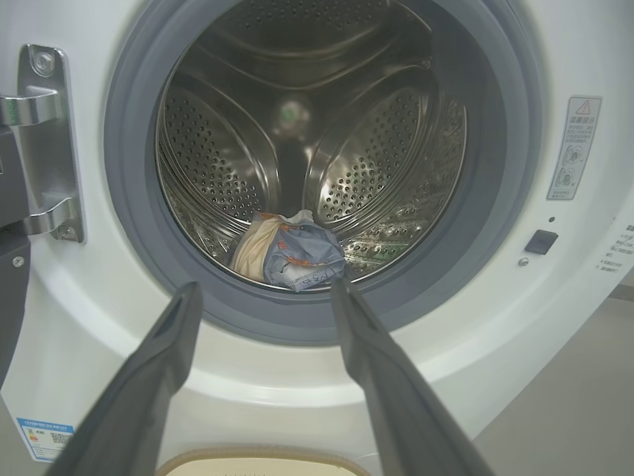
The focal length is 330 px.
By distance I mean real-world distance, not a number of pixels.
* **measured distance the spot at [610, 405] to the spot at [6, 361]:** 112.1 centimetres
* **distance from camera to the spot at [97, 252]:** 24.2 centimetres
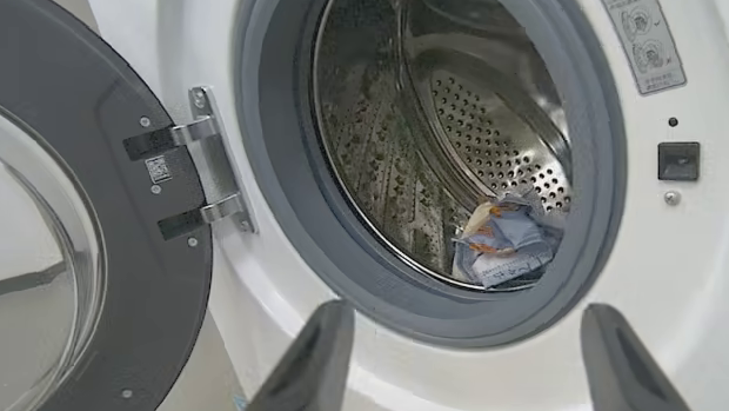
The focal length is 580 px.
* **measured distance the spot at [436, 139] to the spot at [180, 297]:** 38.7 centimetres
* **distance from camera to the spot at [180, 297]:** 53.7 centimetres
